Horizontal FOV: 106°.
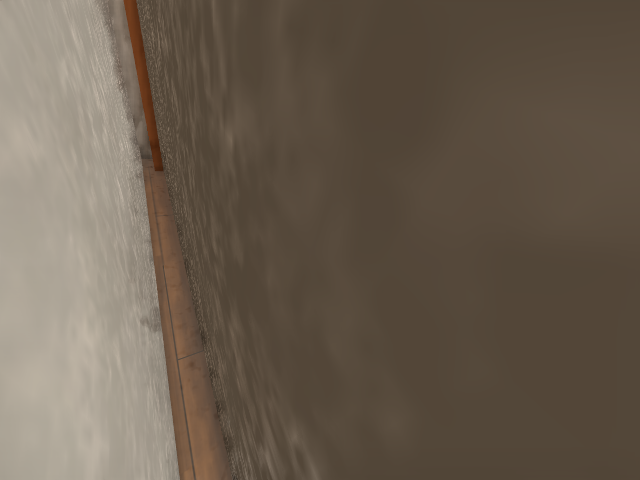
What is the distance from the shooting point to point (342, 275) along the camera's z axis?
96 mm

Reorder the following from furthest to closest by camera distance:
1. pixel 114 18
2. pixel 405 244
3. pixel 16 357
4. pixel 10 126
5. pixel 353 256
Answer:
1. pixel 114 18
2. pixel 10 126
3. pixel 16 357
4. pixel 353 256
5. pixel 405 244

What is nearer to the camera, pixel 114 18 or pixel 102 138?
pixel 102 138

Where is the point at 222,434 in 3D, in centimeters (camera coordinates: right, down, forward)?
(-34.6, 69.1, 85.7)

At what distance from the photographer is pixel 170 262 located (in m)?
1.348

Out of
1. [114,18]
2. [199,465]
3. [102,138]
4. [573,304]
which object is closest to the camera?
[573,304]

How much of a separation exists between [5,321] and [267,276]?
0.147 m

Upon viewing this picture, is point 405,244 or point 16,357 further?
point 16,357

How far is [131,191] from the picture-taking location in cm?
87.3

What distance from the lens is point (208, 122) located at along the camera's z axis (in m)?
0.260

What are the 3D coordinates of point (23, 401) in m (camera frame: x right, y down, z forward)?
(-0.171, 0.093, 0.139)

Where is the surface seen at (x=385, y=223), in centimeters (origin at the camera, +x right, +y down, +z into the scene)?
(2.0, -0.5, 7.3)

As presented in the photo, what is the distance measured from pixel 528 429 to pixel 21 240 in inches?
10.87

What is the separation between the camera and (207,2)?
0.638 feet

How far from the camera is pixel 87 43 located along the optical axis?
1.780 ft

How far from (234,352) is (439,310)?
359 millimetres

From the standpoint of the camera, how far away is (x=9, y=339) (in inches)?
5.41

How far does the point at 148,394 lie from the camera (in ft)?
1.663

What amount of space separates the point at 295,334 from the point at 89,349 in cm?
24.8

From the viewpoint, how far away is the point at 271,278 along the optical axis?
16.7 centimetres

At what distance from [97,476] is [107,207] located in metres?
0.404

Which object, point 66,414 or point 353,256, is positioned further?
point 66,414

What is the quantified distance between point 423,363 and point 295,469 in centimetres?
19.3
